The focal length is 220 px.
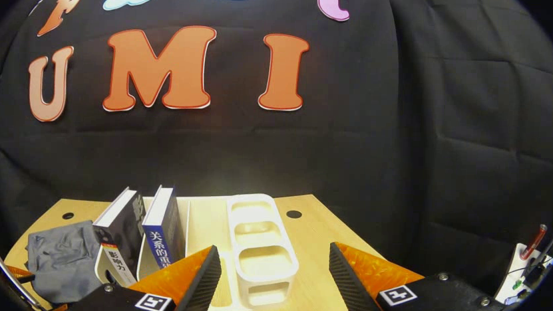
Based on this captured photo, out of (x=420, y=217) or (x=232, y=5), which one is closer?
(x=232, y=5)

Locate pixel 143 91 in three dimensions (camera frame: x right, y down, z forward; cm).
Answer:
(-39.8, -22.3, 52.7)

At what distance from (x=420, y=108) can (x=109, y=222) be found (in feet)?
3.510

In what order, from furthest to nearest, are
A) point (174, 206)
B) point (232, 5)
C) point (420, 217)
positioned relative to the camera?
1. point (420, 217)
2. point (232, 5)
3. point (174, 206)

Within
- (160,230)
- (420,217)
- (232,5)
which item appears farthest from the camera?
(420,217)

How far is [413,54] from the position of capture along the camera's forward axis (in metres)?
0.690

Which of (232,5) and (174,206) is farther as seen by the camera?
(232,5)

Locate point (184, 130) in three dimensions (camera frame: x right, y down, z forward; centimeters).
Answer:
(-28.7, -9.0, 62.1)

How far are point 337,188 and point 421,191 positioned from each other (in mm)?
388

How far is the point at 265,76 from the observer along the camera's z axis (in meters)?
0.644

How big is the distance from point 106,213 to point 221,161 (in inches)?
18.58

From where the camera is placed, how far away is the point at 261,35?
0.589 meters

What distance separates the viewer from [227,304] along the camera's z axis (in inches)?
12.36

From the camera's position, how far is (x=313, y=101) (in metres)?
0.722

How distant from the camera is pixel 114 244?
216 mm

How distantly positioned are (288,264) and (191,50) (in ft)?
2.191

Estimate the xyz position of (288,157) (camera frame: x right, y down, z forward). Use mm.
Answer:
(44, 7, 773)

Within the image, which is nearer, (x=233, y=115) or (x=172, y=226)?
(x=172, y=226)

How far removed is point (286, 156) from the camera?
76.9cm

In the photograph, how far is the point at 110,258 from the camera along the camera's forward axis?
8.71 inches

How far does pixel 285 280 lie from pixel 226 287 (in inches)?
7.03

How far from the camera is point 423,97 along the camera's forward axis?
0.717 meters

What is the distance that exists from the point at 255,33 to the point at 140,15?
15.72 inches
